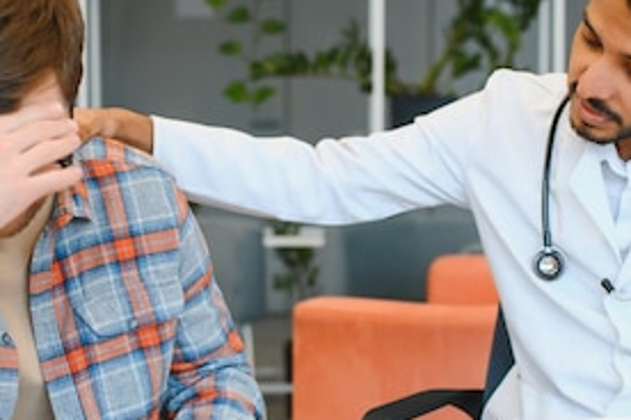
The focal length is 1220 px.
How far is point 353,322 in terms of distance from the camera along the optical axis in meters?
2.38

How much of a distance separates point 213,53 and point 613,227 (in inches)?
264

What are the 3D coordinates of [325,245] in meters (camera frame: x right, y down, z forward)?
(0.04, 0.12, 4.20)

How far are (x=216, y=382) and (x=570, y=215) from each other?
0.63 m

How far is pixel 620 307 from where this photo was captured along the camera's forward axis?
1806 mm

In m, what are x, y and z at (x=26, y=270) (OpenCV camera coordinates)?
(-0.36, 0.08, 1.53)

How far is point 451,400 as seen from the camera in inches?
79.6

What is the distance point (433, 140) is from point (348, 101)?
6.26 meters

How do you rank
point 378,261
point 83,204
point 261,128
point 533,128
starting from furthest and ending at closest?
point 261,128
point 378,261
point 533,128
point 83,204

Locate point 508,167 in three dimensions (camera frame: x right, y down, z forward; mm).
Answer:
(306, -67, 1933)

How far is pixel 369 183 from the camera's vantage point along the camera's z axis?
206 cm

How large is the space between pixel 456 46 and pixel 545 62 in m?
0.77

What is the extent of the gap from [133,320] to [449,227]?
2.71 m

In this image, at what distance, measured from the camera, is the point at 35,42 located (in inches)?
52.1

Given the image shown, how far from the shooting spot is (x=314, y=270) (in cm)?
436

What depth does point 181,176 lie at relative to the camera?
1958mm

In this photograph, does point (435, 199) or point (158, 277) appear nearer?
point (158, 277)

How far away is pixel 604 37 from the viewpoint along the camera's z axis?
176 centimetres

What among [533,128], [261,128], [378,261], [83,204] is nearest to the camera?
[83,204]

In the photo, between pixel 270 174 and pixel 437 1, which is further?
pixel 437 1

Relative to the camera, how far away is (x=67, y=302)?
1.50 metres

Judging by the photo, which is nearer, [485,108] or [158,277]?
[158,277]

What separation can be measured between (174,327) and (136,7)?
23.0 ft
